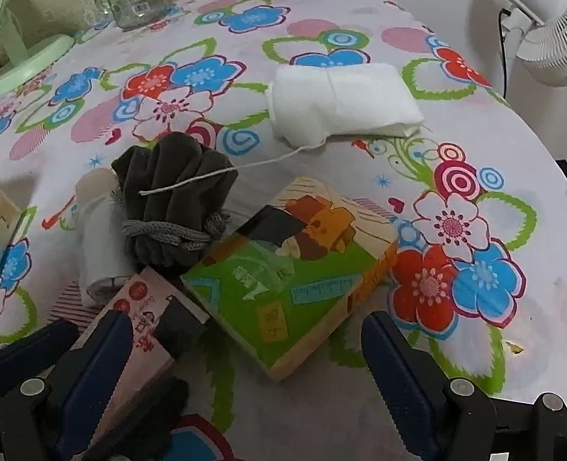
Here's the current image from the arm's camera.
The surface at column 498, row 376 nearer to the lens than the white drawstring pouch at pixel column 339, row 100? (Y/N)
Answer:
Y
The dark grey drawstring pouch at pixel column 169, row 197 nearer to the lens than the surface at column 126, row 110? (Y/N)
Answer:
Y
The green tissue box at pixel column 295, row 271 nearer to the lens than the surface at column 309, row 101? (Y/N)
Answer:
Y
The surface at column 133, row 151 nearer to the lens than the surface at column 382, row 93? (Y/N)
Answer:
Y
Find the distance between the surface at column 68, row 209 and the camera.
Answer:
19.9 centimetres
The surface at column 258, row 170 closer than 45 centimetres to the lens? (Y/N)
Answer:
Y
